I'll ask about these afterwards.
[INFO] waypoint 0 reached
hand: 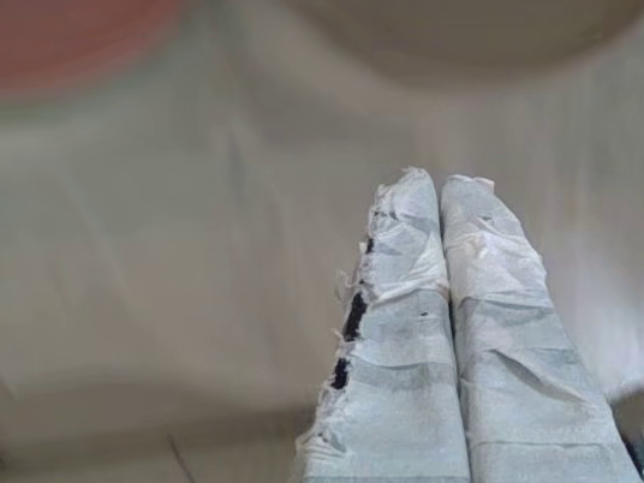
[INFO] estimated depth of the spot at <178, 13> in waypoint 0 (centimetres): 44
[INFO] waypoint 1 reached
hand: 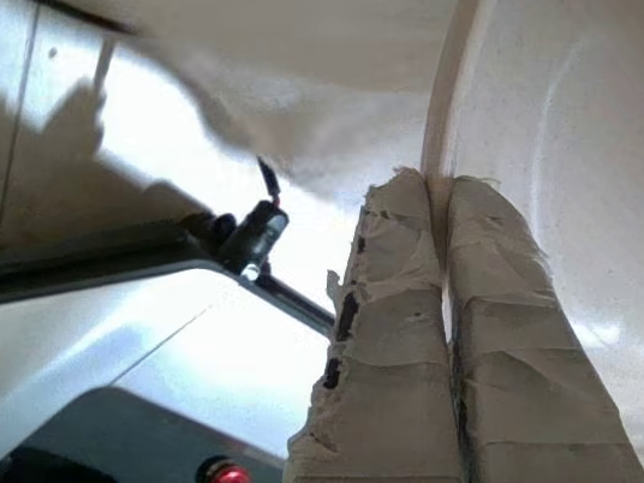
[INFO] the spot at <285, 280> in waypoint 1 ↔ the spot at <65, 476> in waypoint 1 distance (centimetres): 19
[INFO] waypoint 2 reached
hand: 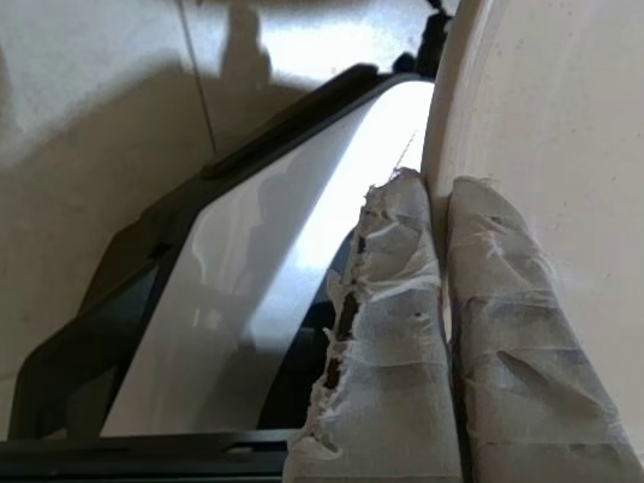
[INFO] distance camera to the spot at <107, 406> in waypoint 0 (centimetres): 69
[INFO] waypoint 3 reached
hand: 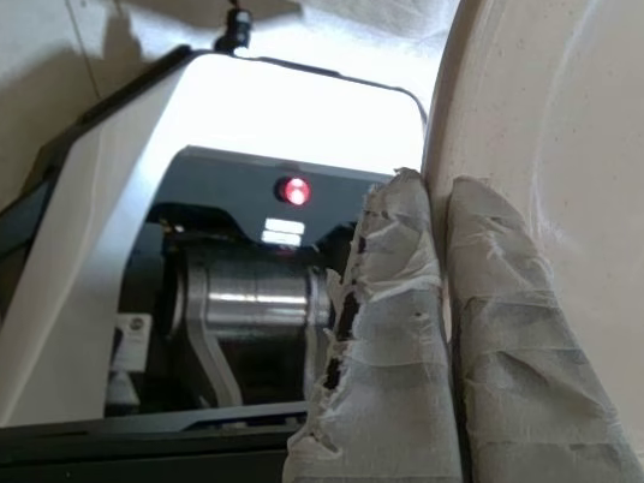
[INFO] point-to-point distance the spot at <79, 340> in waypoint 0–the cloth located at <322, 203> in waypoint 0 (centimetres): 19
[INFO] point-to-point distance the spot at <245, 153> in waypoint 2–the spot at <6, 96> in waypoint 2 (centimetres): 24
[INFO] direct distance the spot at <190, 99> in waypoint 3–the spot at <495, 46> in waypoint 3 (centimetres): 61
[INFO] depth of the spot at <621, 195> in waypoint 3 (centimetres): 18
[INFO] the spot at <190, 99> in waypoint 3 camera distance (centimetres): 73
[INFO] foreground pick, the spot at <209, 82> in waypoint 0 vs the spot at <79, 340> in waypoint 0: spot at <209, 82> in waypoint 0
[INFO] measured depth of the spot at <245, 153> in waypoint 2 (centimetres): 47
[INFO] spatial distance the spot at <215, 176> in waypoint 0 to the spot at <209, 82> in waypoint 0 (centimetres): 5
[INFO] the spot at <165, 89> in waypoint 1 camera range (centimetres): 65
